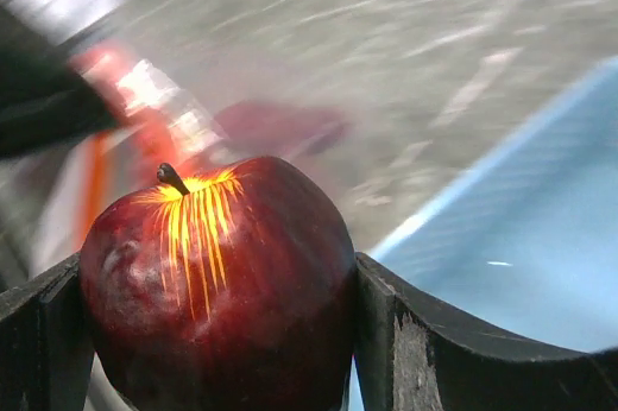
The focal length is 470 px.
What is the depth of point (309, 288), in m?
0.104
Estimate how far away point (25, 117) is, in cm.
20.5
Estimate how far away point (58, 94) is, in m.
0.204
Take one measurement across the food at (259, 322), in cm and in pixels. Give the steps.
True span ≈ 6.3 cm
Edges: (92, 335), (353, 316)
Span in pixels = √((353 − 92)² + (335 − 316)²) = 262 px
